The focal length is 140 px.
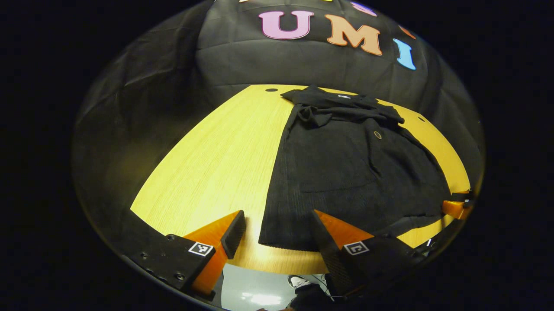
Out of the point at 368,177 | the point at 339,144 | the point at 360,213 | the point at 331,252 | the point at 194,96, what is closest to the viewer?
the point at 331,252

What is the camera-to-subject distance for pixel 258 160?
0.651 feet

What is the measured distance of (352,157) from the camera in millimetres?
186

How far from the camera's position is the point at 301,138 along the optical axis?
0.228m

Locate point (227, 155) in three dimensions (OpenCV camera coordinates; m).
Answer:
(-0.079, -0.003, 0.208)

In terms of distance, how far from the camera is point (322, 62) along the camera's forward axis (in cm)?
52.8

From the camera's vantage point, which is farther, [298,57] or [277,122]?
[298,57]

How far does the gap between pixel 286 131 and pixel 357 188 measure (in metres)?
0.161

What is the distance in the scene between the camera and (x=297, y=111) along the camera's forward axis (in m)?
0.272

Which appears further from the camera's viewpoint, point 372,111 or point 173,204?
point 372,111

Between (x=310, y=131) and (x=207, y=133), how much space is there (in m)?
0.210

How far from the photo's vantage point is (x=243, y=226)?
0.120 m

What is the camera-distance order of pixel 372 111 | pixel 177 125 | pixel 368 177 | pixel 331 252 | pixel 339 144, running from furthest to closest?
pixel 177 125, pixel 372 111, pixel 339 144, pixel 368 177, pixel 331 252

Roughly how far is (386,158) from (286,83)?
0.686 meters

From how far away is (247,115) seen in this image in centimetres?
31.5

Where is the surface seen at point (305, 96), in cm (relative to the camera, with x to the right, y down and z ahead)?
(7.3, -17.5, 31.2)

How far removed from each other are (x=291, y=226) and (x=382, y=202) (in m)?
0.116

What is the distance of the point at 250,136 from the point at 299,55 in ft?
2.116

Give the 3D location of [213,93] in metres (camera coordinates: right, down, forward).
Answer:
(-0.402, -0.460, 0.718)

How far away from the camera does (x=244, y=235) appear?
0.387 feet

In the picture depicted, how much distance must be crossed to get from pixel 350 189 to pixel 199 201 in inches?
7.40

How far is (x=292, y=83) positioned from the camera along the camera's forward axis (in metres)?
0.652

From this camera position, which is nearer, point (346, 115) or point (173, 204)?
point (173, 204)
